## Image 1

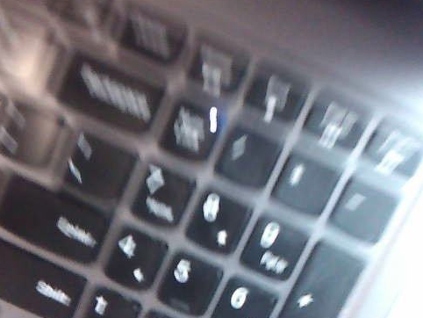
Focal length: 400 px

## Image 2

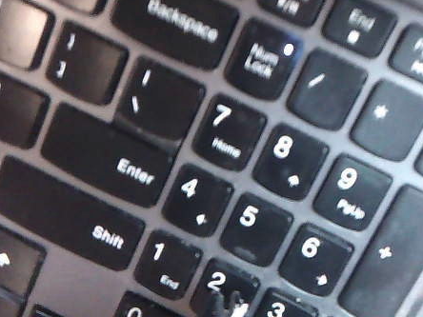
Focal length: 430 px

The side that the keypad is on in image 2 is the right.
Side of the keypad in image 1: left.
